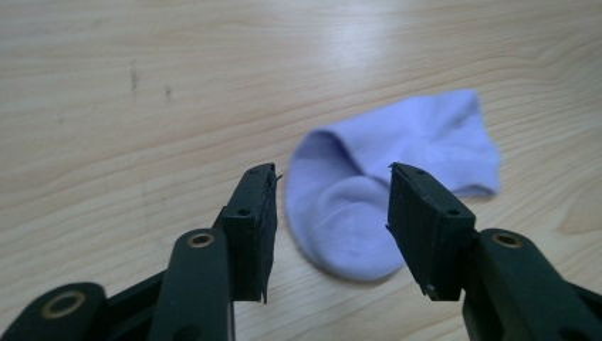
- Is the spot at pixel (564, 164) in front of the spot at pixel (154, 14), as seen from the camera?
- yes
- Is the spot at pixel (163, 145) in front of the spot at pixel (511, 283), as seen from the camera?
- no
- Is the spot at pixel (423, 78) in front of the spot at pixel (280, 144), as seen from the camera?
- no
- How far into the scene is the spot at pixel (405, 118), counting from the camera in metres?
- about 0.195 m
